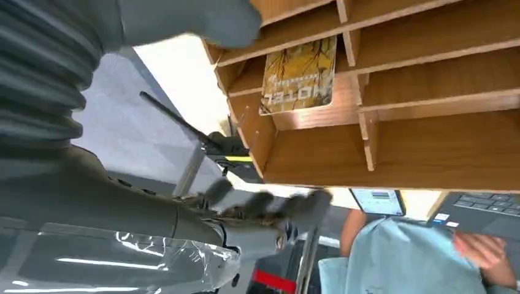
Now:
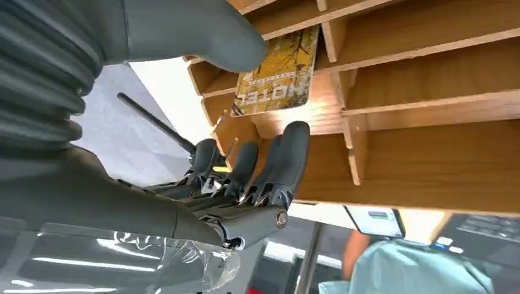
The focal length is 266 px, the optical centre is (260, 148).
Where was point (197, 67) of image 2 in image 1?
[224, 69]
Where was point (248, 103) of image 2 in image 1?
[275, 102]
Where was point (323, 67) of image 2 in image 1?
[343, 70]
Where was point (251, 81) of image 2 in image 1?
[276, 82]
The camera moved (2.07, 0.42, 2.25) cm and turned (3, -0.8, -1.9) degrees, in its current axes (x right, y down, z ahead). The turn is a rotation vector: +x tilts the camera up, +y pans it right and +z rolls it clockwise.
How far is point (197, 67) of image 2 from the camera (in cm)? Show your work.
In image 1: (224, 69)
Lens distortion: small
Without the rotation = (224, 69) rotated by (-3, 0.8, 1.9) degrees = (231, 83)
Parallax in x = 231 - 197 = 34 px
Pixels from centre = 231 - 260 = -29 px
Depth = (focal length * move right - pixels from centre * move ahead) / parallax = (266 * 2.07 - (-29) * 2.25) / 34 = (550.62 - (-65.25)) / 34 = 615.87 / 34 = 18.1 cm
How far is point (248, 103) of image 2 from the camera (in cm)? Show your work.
In image 1: (275, 102)
Lens distortion: small
Without the rotation = (275, 102) rotated by (-3, 0.8, 1.9) degrees = (280, 117)
Parallax in x = 280 - 248 = 32 px
Pixels from centre = 280 - 260 = 20 px
Depth = (focal length * move right - pixels from centre * move ahead) / parallax = (266 * 2.07 - 20 * 2.25) / 32 = (550.62 - 45) / 32 = 505.62 / 32 = 15.8 cm
